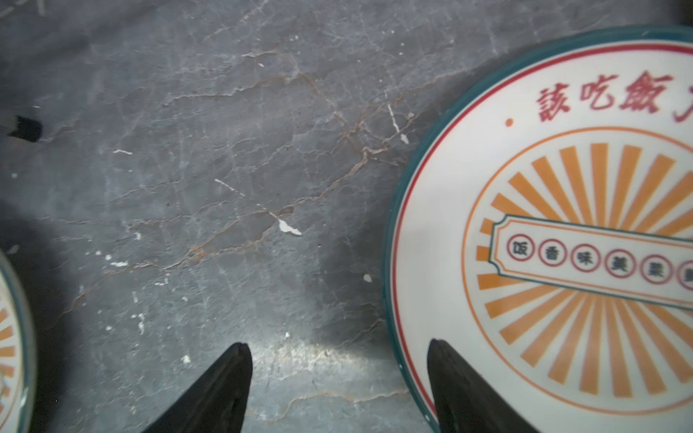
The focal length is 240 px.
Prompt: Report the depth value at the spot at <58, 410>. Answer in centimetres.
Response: Somewhere near 16.7cm.

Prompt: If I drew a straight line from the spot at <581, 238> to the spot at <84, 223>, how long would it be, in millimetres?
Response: It's about 307mm.

